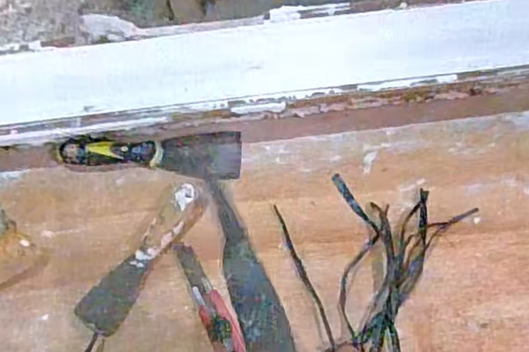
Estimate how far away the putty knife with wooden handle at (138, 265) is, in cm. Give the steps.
Opposite edges: (199, 189), (89, 327)
True size ≈ 17.7 cm
Apparent size = √((199 − 89)² + (327 − 189)²) = 176 px
Focal length ≈ 580 px
Depth = focal length × true size / apparent size = 580 × 17.7 / 176 = 58.3 cm
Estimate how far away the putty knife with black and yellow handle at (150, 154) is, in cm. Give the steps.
Opposite edges: (57, 155), (241, 155)
True size ≈ 19.9 cm
Apparent size = 241 − 57 = 184 px
Depth = focal length × true size / apparent size = 580 × 19.9 / 184 = 62.7 cm
